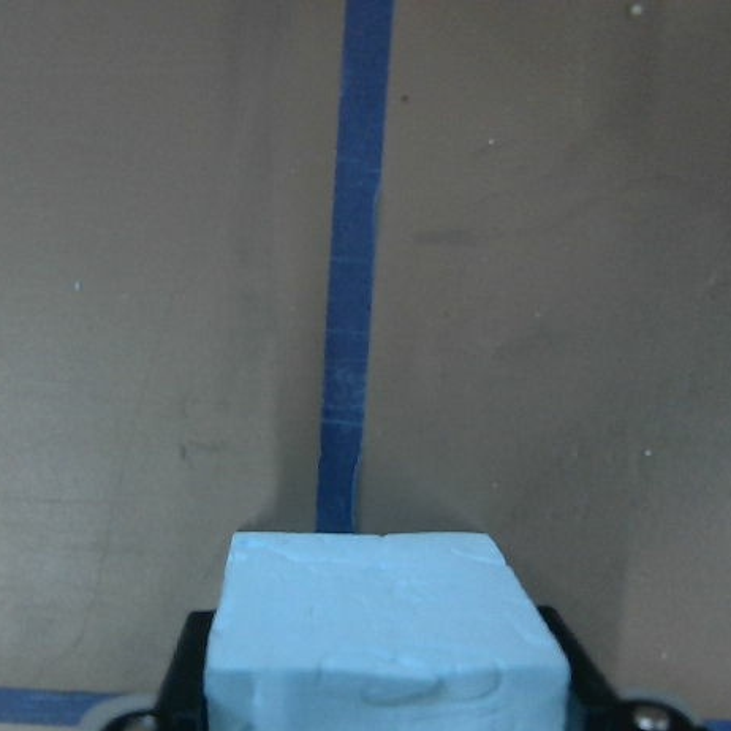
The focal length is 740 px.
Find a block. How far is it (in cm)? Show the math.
Position in the image: (363, 647)
Opposite edges: (209, 646), (557, 646)
Apparent size = 557 − 209 = 348 px
True size ≈ 5.9 cm
Distance = focal length × true size / apparent size = 740 × 5.9 / 348 = 12.5 cm
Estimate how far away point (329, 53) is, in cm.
15.3
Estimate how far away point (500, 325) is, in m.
0.163
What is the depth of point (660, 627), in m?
0.176
